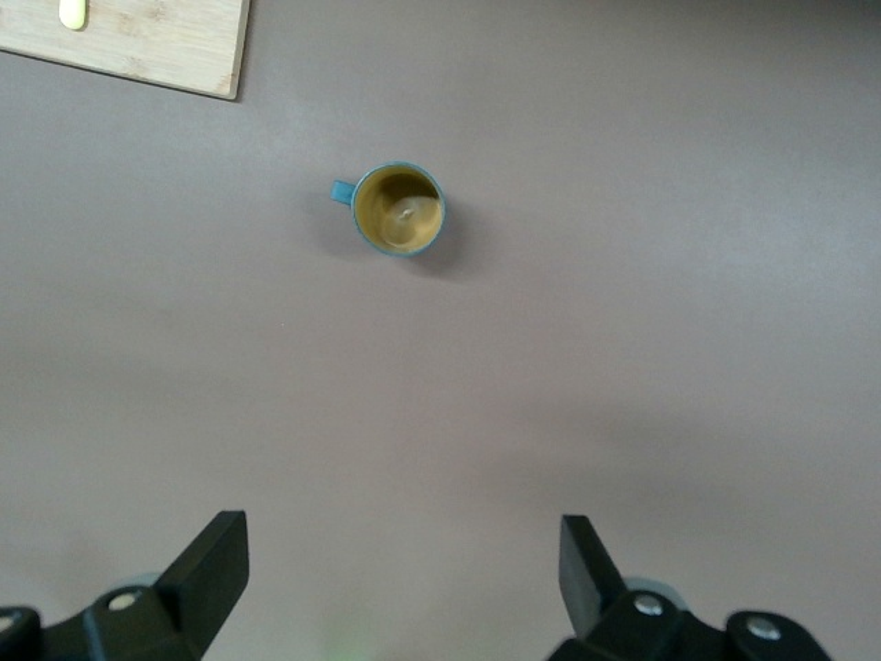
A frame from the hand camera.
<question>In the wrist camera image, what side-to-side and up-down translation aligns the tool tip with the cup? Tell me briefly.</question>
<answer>Just 3.1 centimetres to the left and 14.5 centimetres up.</answer>
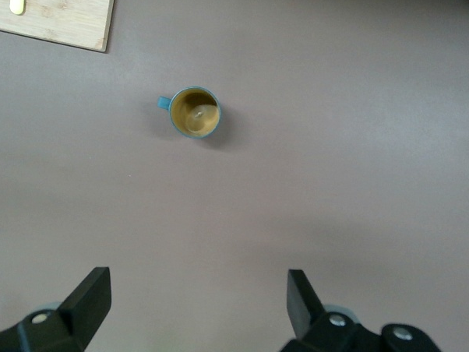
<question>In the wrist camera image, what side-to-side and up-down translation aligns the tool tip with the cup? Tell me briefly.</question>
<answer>Just 3.7 centimetres to the left and 11.8 centimetres up.</answer>
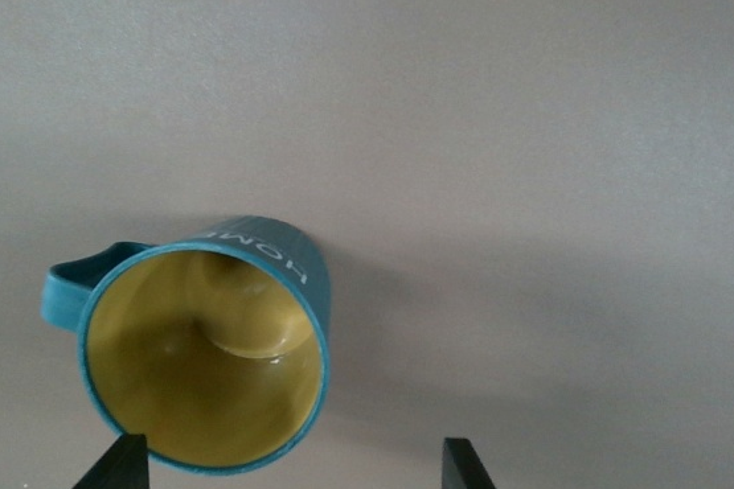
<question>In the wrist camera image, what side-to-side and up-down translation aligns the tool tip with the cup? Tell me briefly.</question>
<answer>Just 5.6 centimetres to the left and 1.5 centimetres up.</answer>
